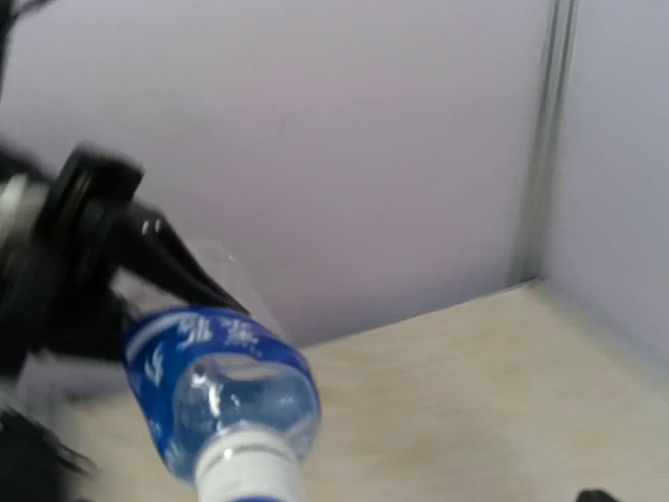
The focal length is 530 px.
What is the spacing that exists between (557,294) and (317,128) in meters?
0.477

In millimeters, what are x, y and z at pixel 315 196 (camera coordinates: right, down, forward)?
(-18, -70, 669)

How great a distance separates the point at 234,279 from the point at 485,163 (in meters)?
0.396

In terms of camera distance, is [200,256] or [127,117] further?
[200,256]

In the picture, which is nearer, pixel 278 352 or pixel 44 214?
pixel 278 352

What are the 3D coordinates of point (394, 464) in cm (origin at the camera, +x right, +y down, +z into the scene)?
(6.9, 22.5, 53.7)

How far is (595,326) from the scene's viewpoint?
2.380ft

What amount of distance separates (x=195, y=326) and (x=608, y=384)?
1.974ft

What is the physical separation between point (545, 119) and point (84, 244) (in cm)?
71.2

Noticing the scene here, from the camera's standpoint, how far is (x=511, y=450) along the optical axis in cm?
54.2

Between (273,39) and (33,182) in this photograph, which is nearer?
(33,182)

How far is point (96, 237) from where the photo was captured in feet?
0.697

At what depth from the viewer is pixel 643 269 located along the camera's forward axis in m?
0.670

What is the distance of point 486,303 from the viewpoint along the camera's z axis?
0.790m

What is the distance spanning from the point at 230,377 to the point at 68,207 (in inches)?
4.19

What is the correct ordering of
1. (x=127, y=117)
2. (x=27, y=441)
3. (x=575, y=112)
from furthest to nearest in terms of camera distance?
(x=575, y=112)
(x=127, y=117)
(x=27, y=441)

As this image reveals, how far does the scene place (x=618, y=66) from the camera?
0.632m

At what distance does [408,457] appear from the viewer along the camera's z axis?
0.545 meters

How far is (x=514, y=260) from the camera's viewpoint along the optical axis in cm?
87.4

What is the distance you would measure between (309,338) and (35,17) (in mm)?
536

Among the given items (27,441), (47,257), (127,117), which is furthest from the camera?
(127,117)

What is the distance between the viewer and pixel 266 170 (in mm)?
628

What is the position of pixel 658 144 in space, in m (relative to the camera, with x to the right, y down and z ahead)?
(0.417, -0.135, 0.605)
